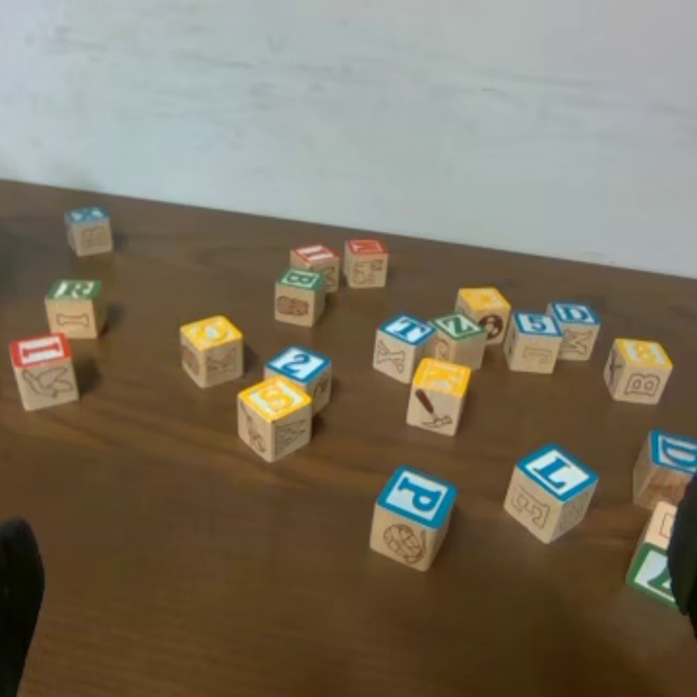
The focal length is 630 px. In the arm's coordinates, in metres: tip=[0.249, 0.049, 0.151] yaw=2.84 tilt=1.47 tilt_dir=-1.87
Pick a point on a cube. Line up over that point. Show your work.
Cube: pixel (411, 515)
Going straight down, the gripper lands: below the image
Error right in the image ≈ 0.032 m
Error up in the image ≈ 0.139 m
Image right, in the arm's axes = (cos(yaw), sin(yaw)) = (cos(2.84), sin(2.84)) = (-0.955, 0.297)
Image up, in the arm's axes = (-sin(yaw), cos(yaw)) = (-0.297, -0.955)
Move = error right × image right + error up × image up = 0.032 × (-0.955, 0.297) + 0.139 × (-0.297, -0.955) = (-0.072, -0.123) m
Target = tip + move = (0.249, 0.049) + (-0.072, -0.123) = (0.177, -0.074) m
Distance to move = √((-0.072)² + (-0.123)²) = 0.143 m
Already lined up (within 0.02 m)? 0.143 ≥ 0.02, so no
